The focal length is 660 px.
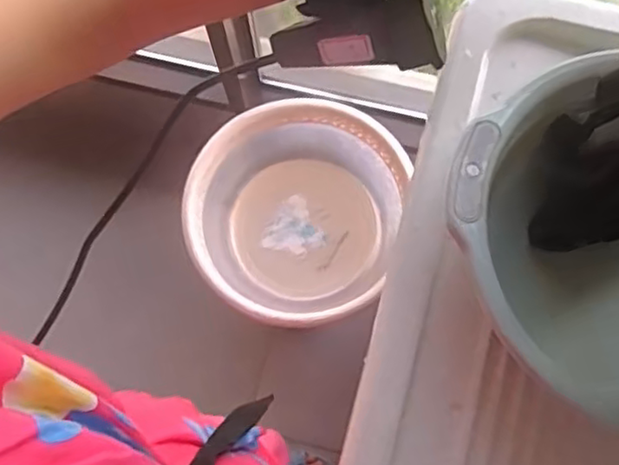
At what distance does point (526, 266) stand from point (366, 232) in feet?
1.796

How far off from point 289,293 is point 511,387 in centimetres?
58.7

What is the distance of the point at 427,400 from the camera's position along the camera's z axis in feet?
1.976

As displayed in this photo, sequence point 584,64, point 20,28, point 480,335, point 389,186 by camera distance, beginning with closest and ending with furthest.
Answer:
point 20,28 < point 584,64 < point 480,335 < point 389,186

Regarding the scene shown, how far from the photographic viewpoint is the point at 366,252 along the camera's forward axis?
113.9 cm

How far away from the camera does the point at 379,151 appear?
1.093 meters

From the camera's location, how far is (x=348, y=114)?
42.33 inches

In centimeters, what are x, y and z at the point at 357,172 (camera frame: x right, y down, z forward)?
(8.5, -10.6, 116.5)

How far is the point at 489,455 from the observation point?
1.909 feet

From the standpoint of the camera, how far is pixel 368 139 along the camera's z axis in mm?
1099

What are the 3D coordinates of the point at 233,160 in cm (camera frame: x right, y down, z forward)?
(-13.0, -12.4, 113.4)

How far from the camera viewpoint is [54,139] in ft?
4.281

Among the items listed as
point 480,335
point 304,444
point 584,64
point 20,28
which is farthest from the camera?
point 304,444

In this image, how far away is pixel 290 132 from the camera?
1126 millimetres

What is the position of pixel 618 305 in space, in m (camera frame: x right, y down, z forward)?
(0.278, 0.066, 0.595)

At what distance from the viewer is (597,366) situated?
59.5cm

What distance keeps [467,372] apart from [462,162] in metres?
0.201

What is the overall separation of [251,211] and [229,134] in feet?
0.490

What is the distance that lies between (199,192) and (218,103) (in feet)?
0.756

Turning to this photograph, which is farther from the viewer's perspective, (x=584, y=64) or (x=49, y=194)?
(x=49, y=194)

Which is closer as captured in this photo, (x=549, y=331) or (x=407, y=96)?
(x=549, y=331)

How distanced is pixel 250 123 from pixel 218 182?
118 millimetres

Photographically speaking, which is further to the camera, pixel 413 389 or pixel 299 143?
pixel 299 143
